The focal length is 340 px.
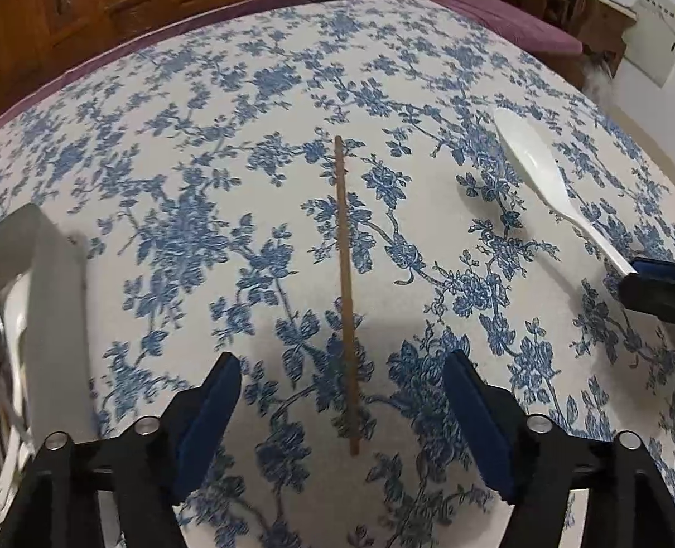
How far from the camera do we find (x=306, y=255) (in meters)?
0.192

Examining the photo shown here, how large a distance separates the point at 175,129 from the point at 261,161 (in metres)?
0.106

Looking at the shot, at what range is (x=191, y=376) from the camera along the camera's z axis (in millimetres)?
157

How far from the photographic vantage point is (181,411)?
0.077 m

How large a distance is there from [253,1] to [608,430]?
121.5cm

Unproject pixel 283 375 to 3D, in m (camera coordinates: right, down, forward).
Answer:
(-0.026, 0.049, 0.158)

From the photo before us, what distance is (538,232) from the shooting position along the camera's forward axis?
20.0cm

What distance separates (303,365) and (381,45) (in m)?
0.373

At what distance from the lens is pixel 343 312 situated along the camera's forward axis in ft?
0.572

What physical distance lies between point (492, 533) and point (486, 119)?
12.04 inches

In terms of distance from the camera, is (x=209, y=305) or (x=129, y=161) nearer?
(x=209, y=305)

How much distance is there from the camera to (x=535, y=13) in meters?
0.831

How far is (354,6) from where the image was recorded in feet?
1.447

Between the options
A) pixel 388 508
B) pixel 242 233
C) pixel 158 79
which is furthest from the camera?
pixel 158 79

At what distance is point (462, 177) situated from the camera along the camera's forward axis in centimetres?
22.4

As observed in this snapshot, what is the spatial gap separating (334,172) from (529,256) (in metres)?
0.139

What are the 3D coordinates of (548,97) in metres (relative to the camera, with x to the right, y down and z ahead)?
(0.239, -0.200, 0.298)

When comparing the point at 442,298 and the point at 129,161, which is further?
the point at 129,161

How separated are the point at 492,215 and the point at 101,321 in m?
0.256

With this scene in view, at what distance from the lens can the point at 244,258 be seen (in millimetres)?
192

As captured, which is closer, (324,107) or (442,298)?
(442,298)

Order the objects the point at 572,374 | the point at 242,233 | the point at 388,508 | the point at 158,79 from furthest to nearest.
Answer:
the point at 158,79 > the point at 242,233 > the point at 572,374 > the point at 388,508

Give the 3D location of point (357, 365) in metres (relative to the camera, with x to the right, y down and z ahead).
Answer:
(0.009, 0.044, 0.160)
